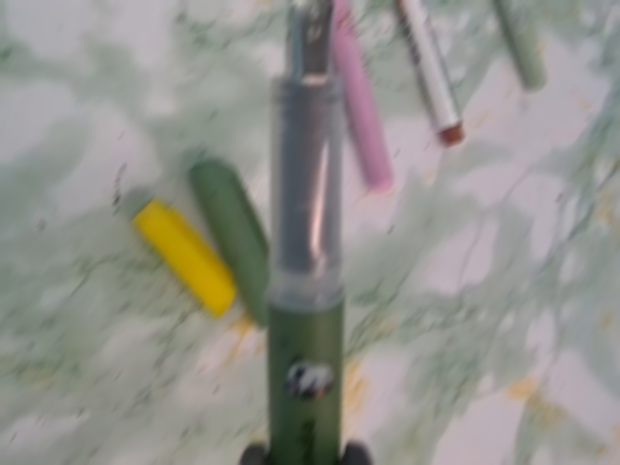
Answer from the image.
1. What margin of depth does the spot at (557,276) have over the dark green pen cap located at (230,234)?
9.7 cm.
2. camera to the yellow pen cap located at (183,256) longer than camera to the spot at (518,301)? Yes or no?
No.
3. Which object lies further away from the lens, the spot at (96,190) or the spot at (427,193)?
The spot at (427,193).
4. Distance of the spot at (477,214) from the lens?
27.4 cm.
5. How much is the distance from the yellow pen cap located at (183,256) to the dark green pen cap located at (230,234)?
1.8 cm.
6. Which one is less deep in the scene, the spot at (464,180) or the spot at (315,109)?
The spot at (315,109).
